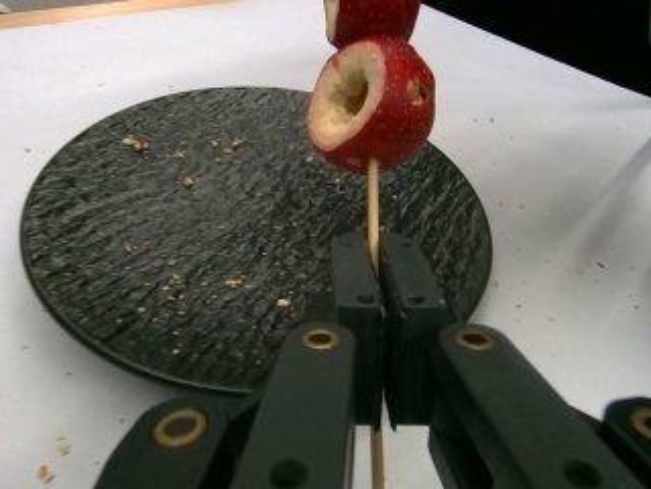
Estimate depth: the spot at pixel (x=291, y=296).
approximately 7 inches
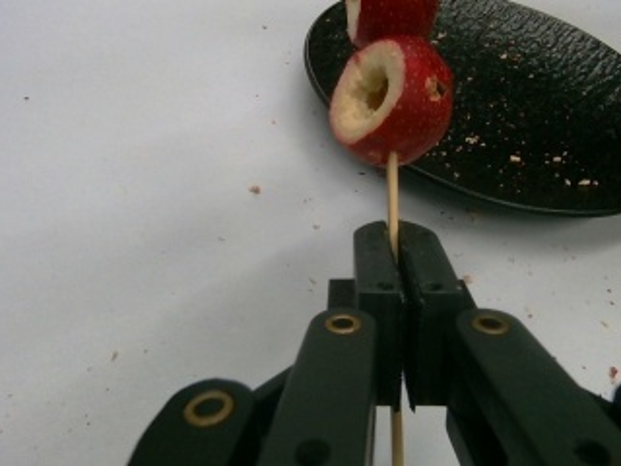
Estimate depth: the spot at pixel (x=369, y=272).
approximately 3 inches
